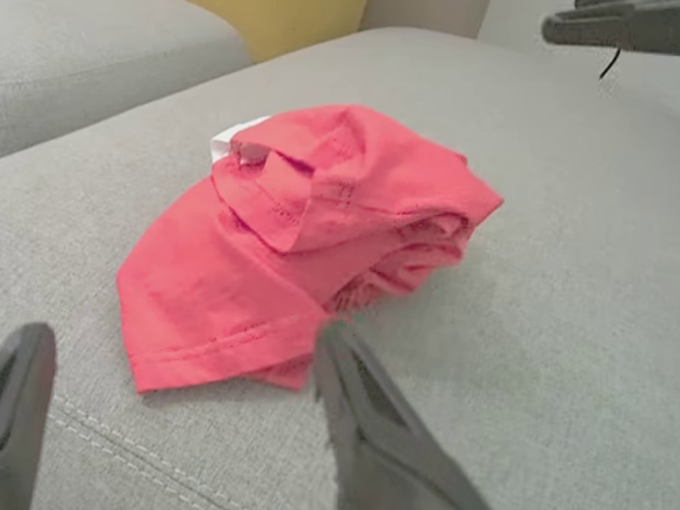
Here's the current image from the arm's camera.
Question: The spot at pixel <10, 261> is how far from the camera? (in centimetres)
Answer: 35.0 centimetres

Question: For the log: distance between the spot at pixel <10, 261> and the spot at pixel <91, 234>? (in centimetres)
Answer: 5.1 centimetres

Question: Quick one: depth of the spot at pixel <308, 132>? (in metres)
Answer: 0.356 metres

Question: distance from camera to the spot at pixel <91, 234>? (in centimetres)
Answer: 38.2 centimetres

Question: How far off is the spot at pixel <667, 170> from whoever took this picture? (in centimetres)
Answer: 80.2 centimetres

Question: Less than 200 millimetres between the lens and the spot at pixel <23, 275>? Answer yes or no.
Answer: No

